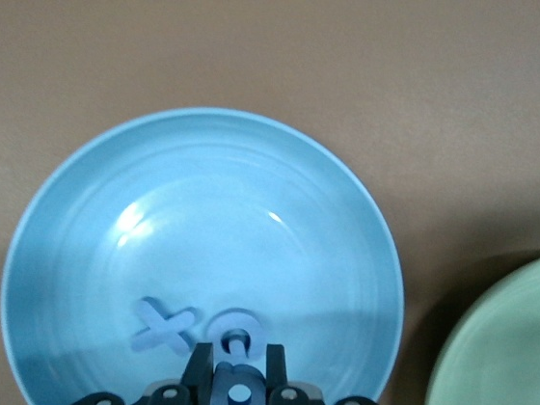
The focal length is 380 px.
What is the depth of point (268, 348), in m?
0.155
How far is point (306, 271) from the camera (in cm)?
20.5
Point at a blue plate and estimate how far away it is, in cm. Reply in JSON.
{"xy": [200, 214], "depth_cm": 20.0}
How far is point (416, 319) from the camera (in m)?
0.220
